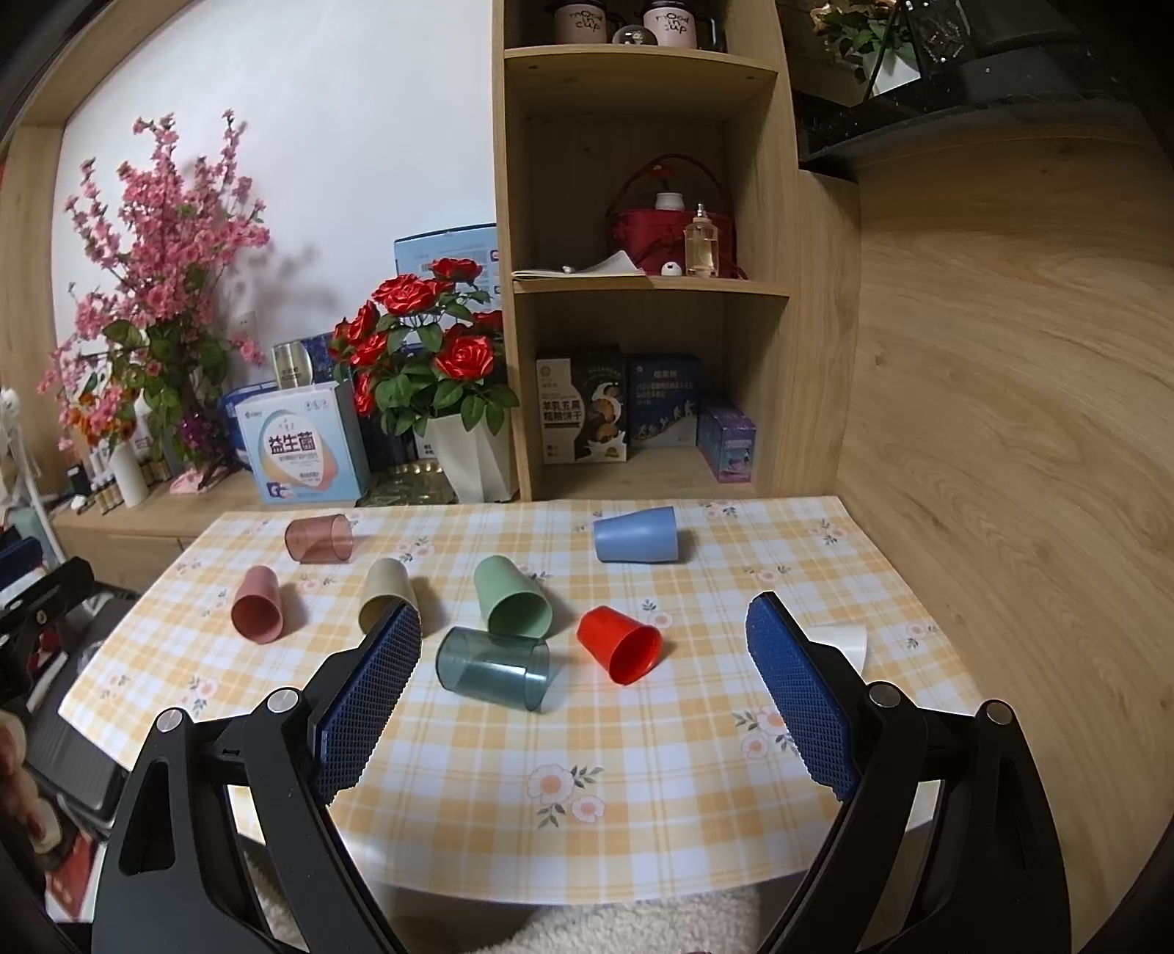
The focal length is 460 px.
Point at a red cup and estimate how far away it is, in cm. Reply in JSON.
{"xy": [621, 644], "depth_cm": 43.6}
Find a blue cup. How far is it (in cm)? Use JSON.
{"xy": [636, 533], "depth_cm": 56.9}
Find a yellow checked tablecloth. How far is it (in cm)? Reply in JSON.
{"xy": [660, 734], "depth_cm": 35.9}
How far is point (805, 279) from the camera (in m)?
0.57
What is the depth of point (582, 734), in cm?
36.5
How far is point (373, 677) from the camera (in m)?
0.09
